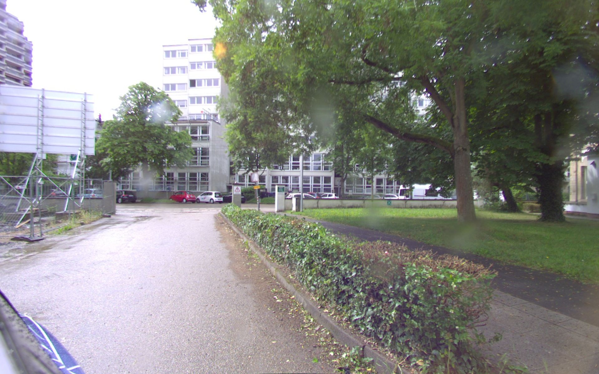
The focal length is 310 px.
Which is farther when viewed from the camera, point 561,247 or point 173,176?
point 173,176

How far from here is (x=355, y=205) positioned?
23.5m

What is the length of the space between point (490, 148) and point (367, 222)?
5833 millimetres

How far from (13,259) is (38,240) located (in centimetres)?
310

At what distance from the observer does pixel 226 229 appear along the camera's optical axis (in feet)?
38.4

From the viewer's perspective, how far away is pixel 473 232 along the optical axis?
8.53 m

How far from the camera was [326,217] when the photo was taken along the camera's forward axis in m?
14.9

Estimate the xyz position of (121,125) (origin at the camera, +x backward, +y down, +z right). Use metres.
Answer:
(-33.75, -6.36, -18.76)

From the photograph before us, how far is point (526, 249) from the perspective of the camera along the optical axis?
6367 mm

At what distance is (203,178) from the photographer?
54367 millimetres

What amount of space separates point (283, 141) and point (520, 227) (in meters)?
9.70

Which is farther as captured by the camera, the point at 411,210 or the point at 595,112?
the point at 411,210

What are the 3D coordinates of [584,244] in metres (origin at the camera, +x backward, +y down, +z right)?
(-7.14, 1.30, 6.65)

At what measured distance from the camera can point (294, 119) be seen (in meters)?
13.2

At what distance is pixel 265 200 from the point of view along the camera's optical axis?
40.6m

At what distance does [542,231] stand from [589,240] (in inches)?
57.2

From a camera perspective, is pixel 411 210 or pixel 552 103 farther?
pixel 411 210

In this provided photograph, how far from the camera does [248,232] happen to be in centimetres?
881

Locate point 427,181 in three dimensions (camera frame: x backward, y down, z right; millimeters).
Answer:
(-13853, -189, 5890)

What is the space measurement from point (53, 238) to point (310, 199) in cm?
1501

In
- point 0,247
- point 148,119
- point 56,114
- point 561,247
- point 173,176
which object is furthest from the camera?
point 173,176

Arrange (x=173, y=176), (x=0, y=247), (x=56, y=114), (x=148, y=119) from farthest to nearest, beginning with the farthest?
(x=173, y=176) > (x=148, y=119) > (x=56, y=114) > (x=0, y=247)

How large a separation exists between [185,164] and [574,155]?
43.9m
